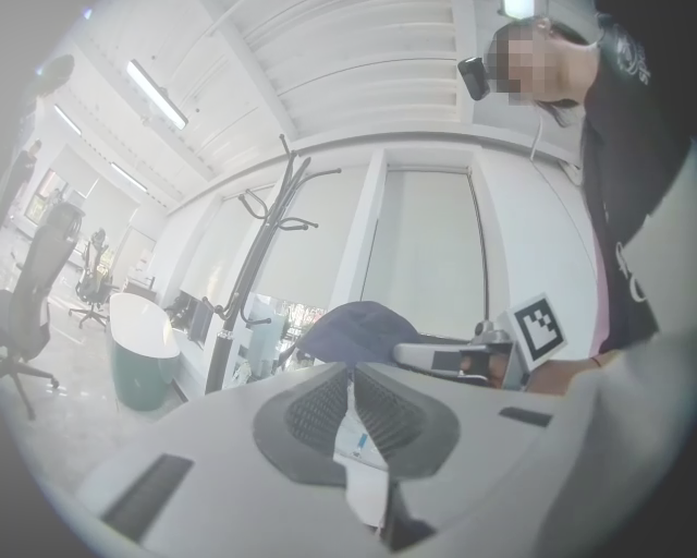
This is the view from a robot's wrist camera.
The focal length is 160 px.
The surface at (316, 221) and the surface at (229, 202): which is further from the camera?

the surface at (229, 202)

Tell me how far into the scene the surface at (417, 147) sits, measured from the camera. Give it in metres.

1.15 m

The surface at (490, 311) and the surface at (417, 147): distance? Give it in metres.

1.40 m

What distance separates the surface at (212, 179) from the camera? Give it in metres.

2.04 m

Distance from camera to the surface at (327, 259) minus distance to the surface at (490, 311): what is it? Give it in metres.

0.36 m

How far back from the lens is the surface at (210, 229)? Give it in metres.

2.03 m

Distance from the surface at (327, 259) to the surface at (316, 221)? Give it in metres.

0.40 m

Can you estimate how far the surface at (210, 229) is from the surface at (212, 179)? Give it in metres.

0.94 m

